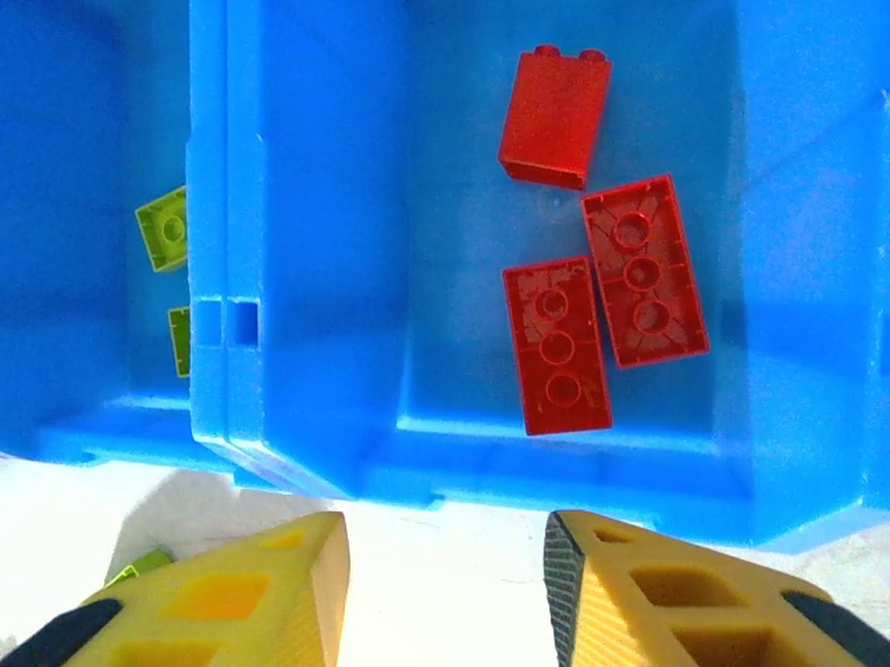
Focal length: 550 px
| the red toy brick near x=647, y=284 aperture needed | 3.2 cm |
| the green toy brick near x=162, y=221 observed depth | 26.1 cm |
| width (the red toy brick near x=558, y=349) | 3.1 cm |
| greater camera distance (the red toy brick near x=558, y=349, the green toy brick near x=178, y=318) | The green toy brick |
